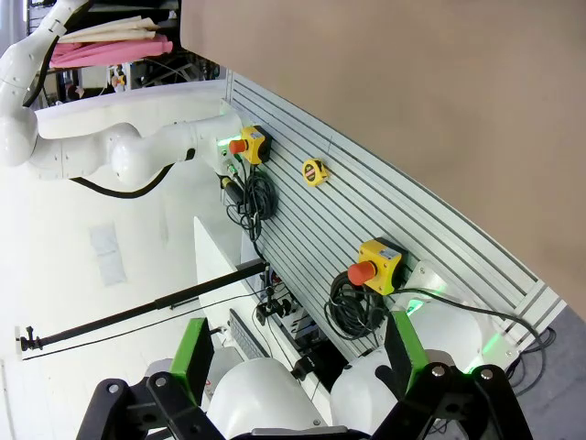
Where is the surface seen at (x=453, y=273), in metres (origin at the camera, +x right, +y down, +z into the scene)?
(0.268, 0.078, 0.505)

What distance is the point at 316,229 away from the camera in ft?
2.66

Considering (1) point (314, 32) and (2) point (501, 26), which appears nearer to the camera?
(2) point (501, 26)

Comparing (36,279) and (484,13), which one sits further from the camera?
(36,279)

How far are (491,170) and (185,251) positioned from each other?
7.806 ft

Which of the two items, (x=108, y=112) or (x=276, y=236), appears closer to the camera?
(x=276, y=236)

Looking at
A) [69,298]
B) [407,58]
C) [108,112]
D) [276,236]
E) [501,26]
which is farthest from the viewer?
[69,298]

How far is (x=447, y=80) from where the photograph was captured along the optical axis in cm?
29.3

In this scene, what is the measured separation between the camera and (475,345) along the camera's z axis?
458mm

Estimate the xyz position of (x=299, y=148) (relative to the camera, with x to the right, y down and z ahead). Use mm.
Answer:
(17, -185, 773)

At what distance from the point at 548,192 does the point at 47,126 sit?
81.64 inches

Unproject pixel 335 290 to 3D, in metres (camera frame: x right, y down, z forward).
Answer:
(0.098, 0.145, 0.746)

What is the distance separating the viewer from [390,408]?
1.193ft

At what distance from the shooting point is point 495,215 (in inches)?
11.52

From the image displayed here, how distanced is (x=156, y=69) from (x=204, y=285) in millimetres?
3353

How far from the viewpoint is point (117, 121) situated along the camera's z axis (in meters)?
1.70

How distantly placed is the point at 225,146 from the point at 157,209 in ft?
4.57

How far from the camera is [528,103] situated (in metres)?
0.23

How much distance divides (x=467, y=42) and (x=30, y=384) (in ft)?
9.93

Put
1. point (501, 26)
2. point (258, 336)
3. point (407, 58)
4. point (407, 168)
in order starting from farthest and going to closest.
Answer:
point (258, 336), point (407, 168), point (407, 58), point (501, 26)

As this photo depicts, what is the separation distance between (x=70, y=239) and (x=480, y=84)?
2.23 m

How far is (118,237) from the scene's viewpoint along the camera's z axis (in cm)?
202.1

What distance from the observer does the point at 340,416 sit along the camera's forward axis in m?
0.38
